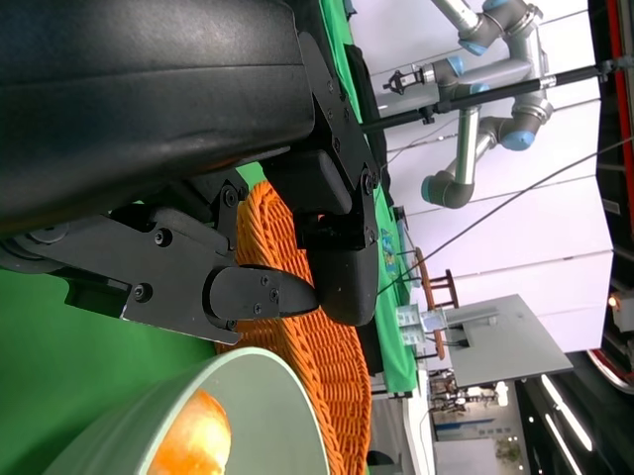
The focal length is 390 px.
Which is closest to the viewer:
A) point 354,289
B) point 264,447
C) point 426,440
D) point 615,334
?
point 354,289

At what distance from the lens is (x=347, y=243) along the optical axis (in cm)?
15.0

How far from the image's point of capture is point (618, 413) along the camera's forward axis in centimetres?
433.8

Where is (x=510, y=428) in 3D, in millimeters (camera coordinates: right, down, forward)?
(2415, 2463, 4941)

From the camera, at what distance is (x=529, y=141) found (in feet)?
5.153

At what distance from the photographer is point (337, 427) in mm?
418

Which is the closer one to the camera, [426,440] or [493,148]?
[426,440]

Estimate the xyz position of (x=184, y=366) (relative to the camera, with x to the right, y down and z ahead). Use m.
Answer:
(-0.102, 0.094, 0.282)

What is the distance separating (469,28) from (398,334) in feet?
3.964

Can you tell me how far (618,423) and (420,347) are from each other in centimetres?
470.0

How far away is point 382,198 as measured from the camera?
1.193 meters

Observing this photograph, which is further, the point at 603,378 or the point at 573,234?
the point at 603,378

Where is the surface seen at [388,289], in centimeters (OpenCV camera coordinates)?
(16.7, 13.0, 99.4)

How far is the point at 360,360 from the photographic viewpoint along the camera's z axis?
476 millimetres

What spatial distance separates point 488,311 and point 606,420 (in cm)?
426.1

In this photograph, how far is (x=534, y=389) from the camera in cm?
496.8

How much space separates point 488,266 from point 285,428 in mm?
1964

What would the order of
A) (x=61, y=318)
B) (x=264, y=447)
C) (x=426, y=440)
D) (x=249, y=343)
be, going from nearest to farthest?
(x=61, y=318) → (x=264, y=447) → (x=249, y=343) → (x=426, y=440)

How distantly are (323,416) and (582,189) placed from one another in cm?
202.0

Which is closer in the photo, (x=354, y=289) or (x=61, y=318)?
(x=354, y=289)

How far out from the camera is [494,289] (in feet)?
6.741

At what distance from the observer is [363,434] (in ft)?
1.351

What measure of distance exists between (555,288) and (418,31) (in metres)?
1.467
